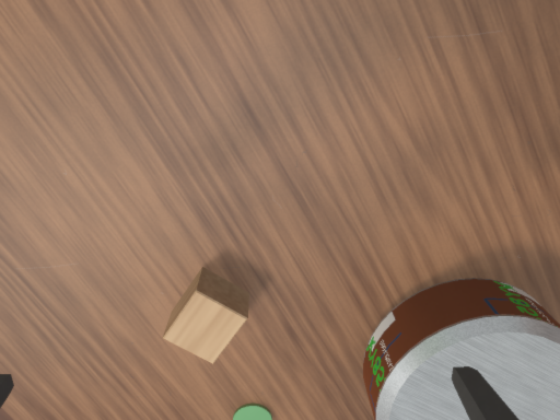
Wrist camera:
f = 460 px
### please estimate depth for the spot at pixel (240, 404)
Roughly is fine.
22 centimeters.

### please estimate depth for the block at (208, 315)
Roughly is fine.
18 centimeters.

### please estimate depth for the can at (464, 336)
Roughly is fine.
16 centimeters.

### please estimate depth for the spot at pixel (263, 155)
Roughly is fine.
17 centimeters.

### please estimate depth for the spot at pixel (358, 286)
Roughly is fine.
20 centimeters.

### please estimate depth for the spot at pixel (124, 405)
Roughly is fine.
21 centimeters.

